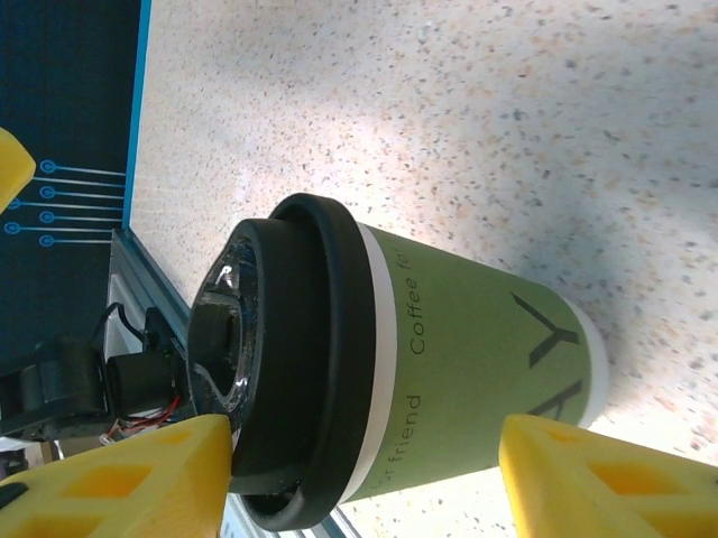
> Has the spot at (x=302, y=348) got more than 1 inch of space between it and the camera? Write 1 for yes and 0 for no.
1
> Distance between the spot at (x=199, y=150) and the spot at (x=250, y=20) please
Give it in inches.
5.3
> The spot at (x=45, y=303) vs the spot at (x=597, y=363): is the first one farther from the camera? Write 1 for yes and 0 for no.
1
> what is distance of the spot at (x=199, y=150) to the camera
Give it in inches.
16.8
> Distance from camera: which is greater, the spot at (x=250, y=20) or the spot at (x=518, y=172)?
spot at (x=250, y=20)
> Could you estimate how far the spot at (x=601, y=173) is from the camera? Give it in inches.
6.4
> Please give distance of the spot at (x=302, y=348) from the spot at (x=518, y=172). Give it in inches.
5.5
